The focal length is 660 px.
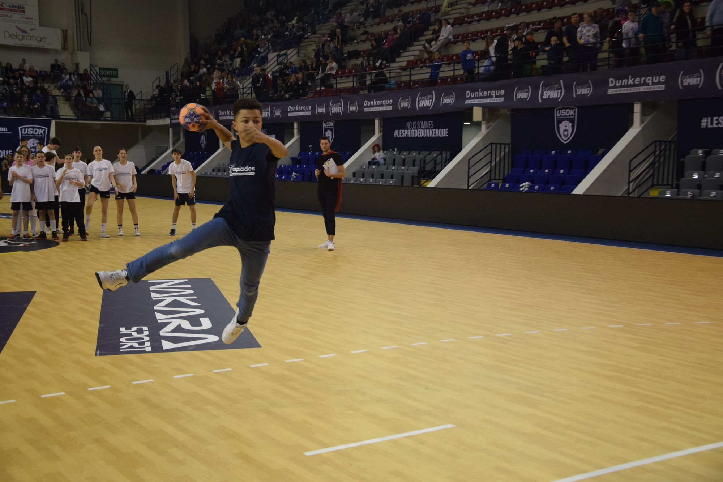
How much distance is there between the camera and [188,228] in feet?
53.1

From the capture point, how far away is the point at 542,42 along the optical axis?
2080cm

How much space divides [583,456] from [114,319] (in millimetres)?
5114

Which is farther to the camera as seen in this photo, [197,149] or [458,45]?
[197,149]

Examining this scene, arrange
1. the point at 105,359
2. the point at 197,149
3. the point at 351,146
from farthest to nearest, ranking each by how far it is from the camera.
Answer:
the point at 197,149, the point at 351,146, the point at 105,359

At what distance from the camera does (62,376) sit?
5113 millimetres

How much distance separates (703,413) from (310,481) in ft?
9.02

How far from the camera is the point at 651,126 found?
16359mm

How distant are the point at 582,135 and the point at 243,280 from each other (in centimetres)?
1516

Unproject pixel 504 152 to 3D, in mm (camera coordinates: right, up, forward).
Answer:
(4360, 2705, 20172)

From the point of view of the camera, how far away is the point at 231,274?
33.0 ft

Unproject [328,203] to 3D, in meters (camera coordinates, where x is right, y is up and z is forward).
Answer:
(-0.63, 0.70, 12.54)

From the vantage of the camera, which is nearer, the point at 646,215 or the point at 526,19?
the point at 646,215

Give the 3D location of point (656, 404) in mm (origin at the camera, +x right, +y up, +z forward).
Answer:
(2057, -1141, 4621)

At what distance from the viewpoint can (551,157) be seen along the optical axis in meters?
18.1

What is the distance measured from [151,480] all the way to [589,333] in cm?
472

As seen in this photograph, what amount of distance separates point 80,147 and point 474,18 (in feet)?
70.7

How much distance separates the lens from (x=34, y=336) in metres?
6.33

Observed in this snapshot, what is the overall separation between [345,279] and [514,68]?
37.8ft

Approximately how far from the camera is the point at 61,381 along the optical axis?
16.4ft

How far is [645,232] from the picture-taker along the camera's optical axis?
14.3 metres

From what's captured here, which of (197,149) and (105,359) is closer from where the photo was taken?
(105,359)

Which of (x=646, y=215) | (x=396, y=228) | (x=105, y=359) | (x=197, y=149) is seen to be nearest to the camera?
(x=105, y=359)
